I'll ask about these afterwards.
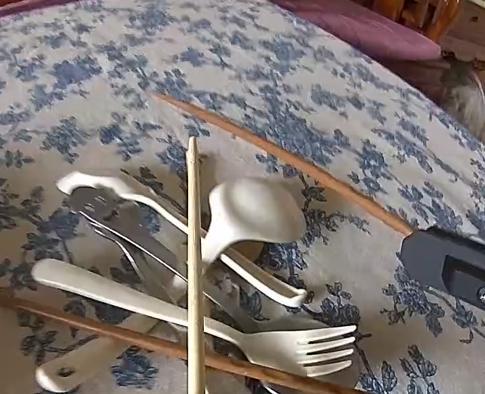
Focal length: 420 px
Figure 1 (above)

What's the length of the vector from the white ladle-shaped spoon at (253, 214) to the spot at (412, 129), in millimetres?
It's about 240 mm.
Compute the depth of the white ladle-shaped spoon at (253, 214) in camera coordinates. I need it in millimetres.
Close to 212 mm.
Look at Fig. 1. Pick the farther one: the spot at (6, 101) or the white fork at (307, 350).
The spot at (6, 101), by depth.
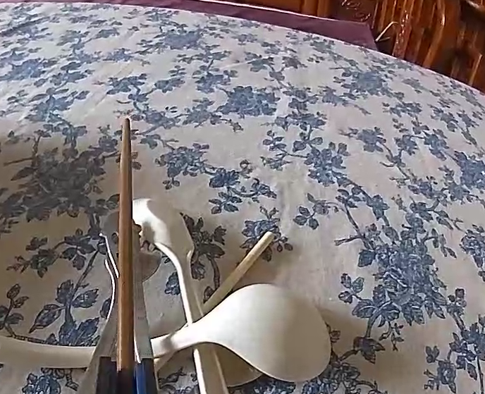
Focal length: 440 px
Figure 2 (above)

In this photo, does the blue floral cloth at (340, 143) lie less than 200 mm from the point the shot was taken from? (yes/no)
no
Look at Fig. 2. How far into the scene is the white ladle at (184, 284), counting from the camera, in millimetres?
About 201 mm from the camera.
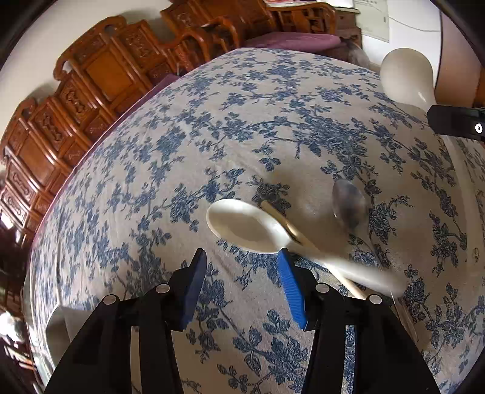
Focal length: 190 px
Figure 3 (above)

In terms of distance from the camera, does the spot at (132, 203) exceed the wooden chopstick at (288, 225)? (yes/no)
yes
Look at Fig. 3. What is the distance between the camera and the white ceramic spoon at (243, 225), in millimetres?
I'd estimate 140 mm.
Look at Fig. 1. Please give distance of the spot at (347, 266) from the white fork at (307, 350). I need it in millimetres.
Estimated: 70 mm.
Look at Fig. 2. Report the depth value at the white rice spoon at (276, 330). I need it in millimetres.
Around 183 mm.
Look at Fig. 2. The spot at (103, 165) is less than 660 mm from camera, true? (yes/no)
yes
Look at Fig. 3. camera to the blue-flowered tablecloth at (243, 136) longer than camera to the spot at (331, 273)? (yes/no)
yes
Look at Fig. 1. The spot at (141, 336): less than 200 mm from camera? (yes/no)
yes
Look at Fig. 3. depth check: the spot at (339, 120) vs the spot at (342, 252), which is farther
Farther: the spot at (339, 120)
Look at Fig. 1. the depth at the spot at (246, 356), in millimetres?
That's 168 mm.
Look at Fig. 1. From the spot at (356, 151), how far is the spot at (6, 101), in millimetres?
Roughly 291 mm.
